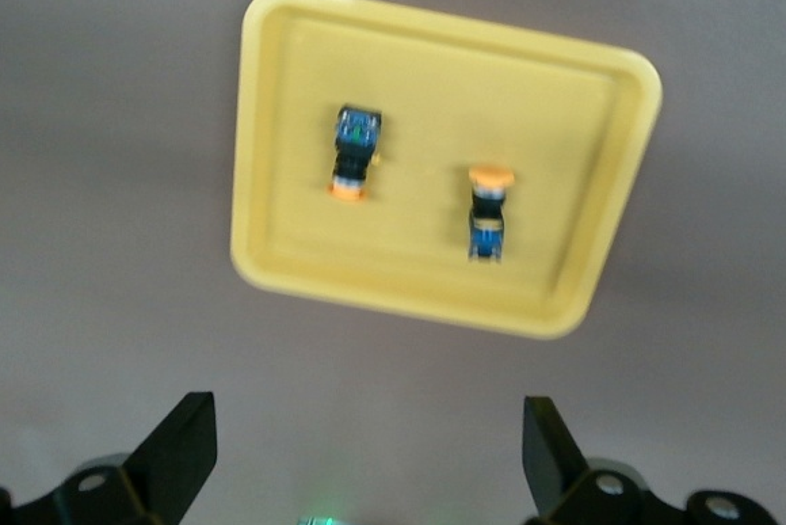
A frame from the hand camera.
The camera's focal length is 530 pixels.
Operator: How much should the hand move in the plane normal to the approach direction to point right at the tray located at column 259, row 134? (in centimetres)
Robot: 11.6 centimetres to the left, 9.7 centimetres up.
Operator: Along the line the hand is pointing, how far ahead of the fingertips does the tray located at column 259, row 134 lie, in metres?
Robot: 0.304 metres.
